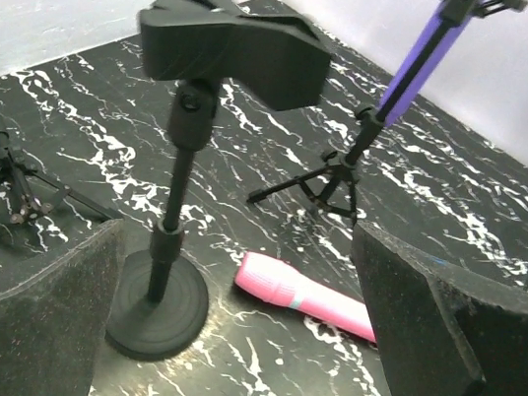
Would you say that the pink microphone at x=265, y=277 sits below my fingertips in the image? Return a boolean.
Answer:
True.
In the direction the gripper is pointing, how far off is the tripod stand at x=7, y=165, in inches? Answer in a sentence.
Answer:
The forward offset of the tripod stand at x=7, y=165 from the gripper's fingertips along the tool axis is 6.8 in.
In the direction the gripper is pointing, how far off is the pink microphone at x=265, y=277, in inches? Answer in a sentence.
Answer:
The forward offset of the pink microphone at x=265, y=277 from the gripper's fingertips along the tool axis is 3.8 in.
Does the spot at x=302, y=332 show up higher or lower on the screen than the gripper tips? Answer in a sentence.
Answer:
In the 2D image, the spot at x=302, y=332 appears lower than the gripper tips.
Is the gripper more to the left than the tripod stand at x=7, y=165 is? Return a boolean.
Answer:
False
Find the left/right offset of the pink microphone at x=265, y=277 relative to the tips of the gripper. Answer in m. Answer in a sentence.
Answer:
Relative to the jaws, the side-to-side position of the pink microphone at x=265, y=277 is 0.023 m right.
